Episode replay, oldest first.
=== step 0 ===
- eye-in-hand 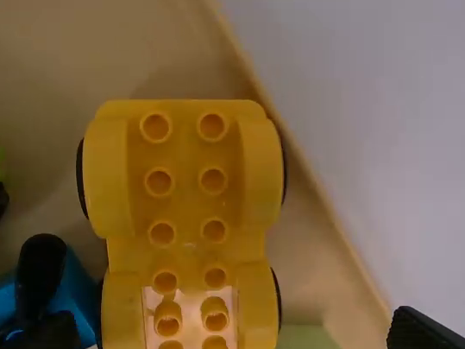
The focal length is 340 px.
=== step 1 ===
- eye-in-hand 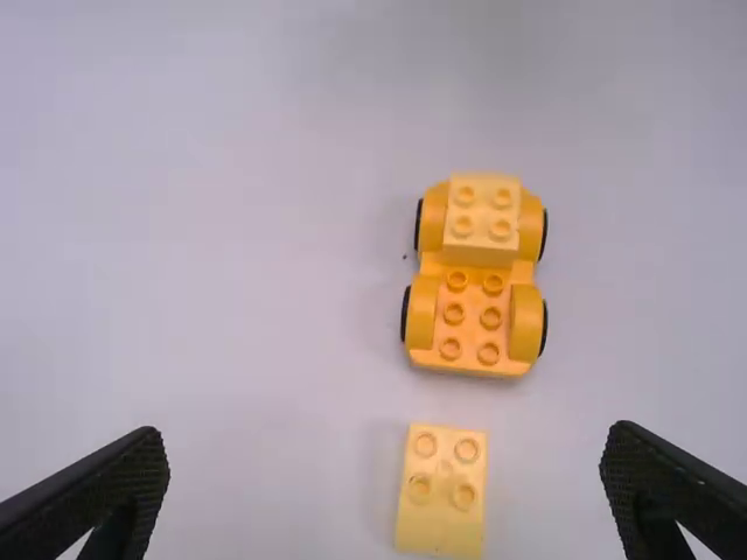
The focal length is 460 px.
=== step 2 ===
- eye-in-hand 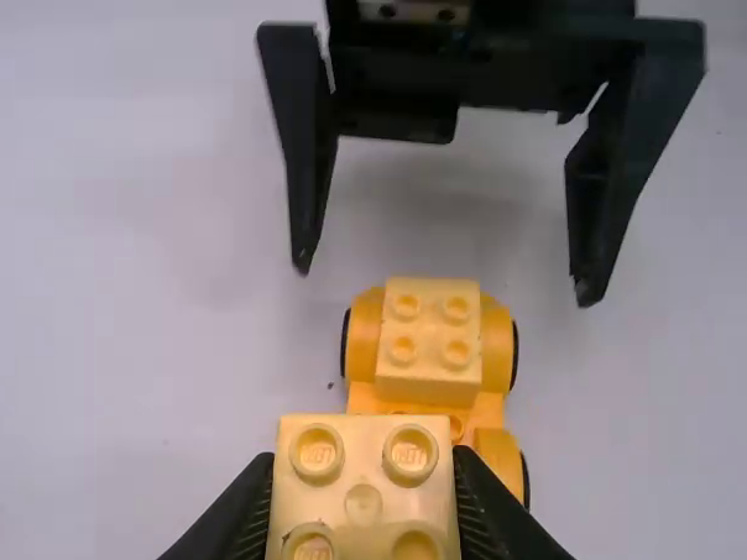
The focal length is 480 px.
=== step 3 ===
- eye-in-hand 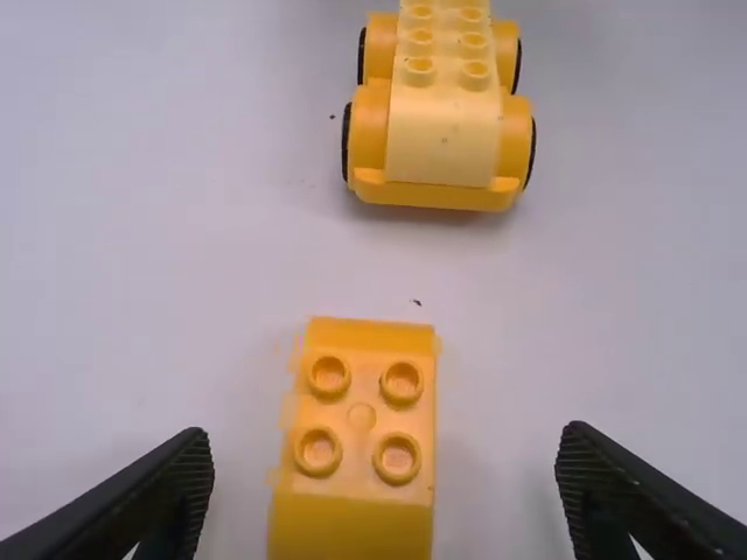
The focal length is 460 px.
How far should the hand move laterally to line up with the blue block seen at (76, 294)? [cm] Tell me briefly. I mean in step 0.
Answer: Looks like 5.3cm left.
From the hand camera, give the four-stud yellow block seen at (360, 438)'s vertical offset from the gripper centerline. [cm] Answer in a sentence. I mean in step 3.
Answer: The four-stud yellow block seen at (360, 438) is 0.6cm up.
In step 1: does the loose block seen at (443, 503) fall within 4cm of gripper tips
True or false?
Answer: false
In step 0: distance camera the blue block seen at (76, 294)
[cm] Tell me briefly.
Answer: 11.1cm.
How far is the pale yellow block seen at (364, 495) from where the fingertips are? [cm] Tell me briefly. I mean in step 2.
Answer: 1.3cm in a straight line.
